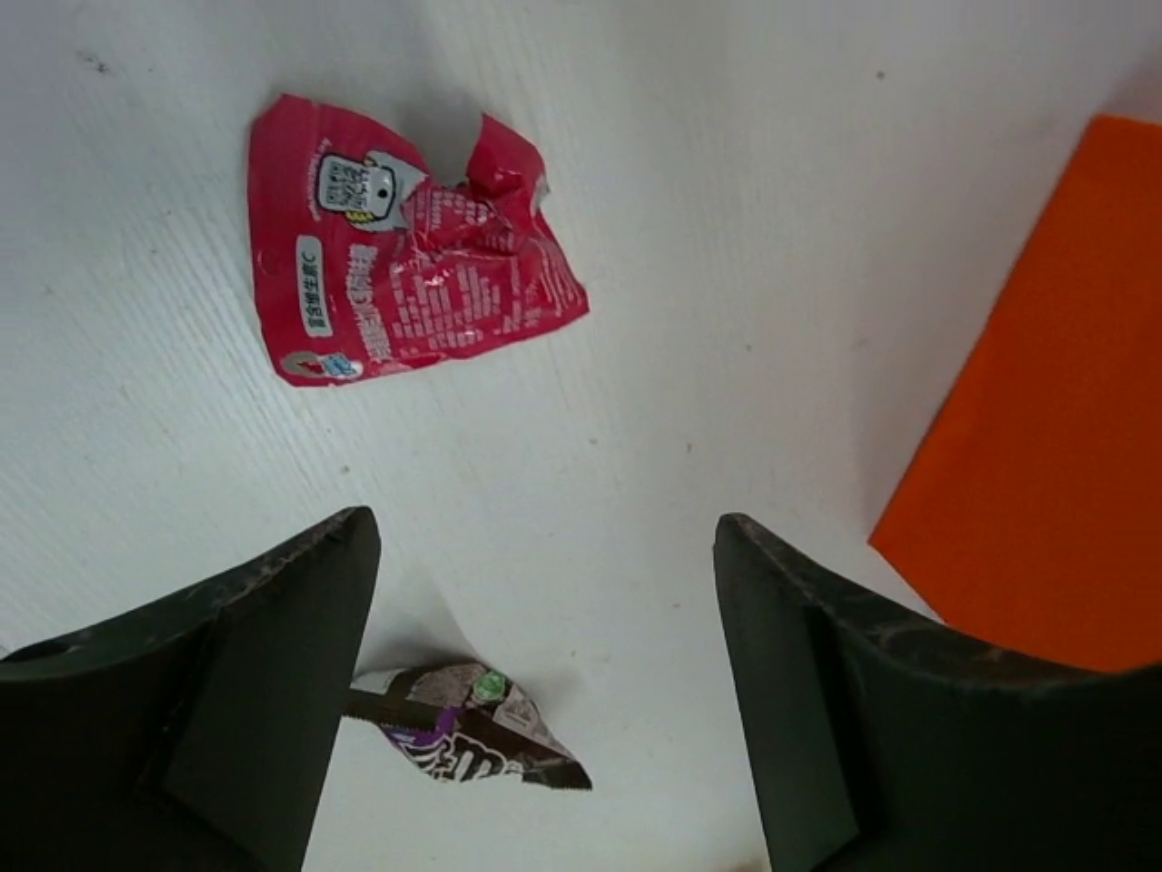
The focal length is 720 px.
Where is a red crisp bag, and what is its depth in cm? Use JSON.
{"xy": [389, 271], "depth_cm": 19.2}
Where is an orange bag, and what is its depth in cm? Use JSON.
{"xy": [1023, 518], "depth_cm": 26.9}
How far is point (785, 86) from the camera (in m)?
0.223
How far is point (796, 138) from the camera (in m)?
0.234
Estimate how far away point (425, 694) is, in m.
0.288
